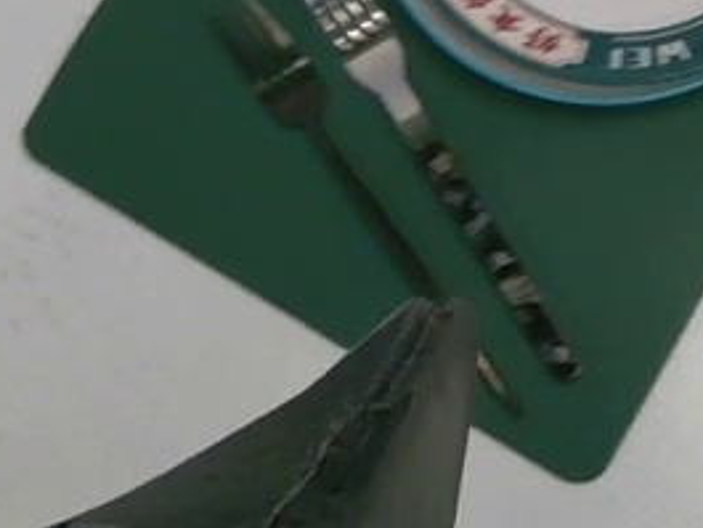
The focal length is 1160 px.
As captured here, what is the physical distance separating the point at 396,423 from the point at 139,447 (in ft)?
1.39

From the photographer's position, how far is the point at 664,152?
0.46m

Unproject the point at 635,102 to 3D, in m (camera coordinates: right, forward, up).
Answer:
(0.112, 0.447, 0.062)

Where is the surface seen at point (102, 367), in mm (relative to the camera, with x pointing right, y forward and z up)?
(-106, 519, -47)

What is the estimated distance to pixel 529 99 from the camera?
0.48 m

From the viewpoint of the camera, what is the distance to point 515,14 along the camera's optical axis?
1.531 feet

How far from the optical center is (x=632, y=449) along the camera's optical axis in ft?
1.48

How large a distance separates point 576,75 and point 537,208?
0.06 meters

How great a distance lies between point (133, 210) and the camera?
52.6 centimetres

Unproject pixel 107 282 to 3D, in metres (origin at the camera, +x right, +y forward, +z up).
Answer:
(-0.106, 0.524, -0.011)

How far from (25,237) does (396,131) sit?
0.17m

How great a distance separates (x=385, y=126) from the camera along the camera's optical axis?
1.632 ft

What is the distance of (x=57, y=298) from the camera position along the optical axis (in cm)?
53.0

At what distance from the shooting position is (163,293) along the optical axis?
0.52 metres

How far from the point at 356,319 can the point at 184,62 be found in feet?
0.47

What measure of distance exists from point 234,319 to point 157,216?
59 millimetres

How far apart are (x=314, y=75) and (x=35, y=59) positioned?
13.3 centimetres

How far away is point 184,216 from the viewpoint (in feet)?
1.70
